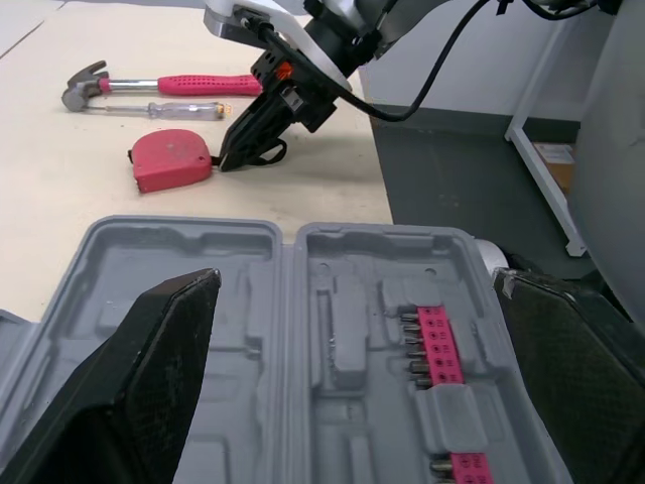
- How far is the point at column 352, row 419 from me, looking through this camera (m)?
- 0.193 m.
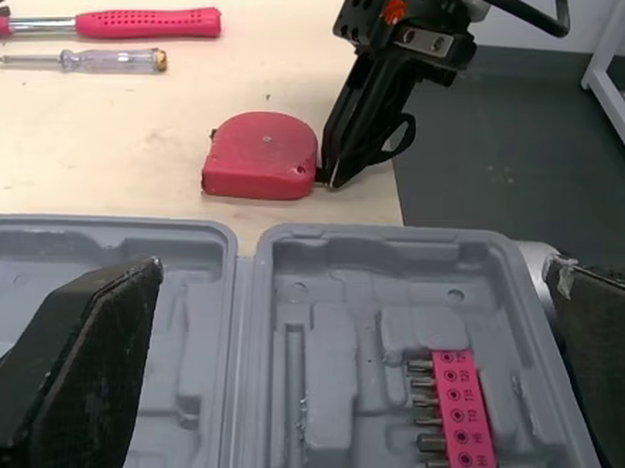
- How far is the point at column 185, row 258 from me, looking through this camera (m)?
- 0.249 m.
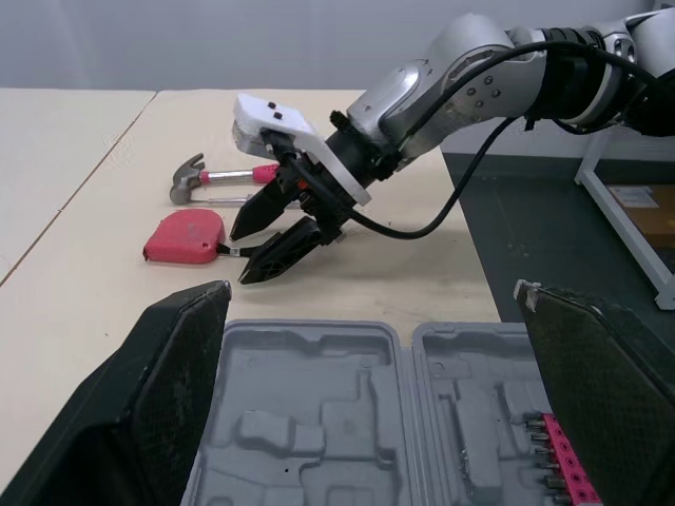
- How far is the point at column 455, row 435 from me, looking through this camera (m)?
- 0.230 m.
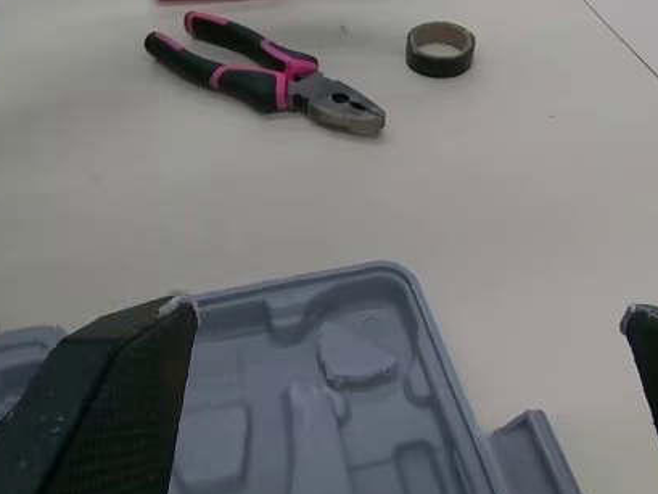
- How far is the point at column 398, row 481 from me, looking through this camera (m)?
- 0.199 m.
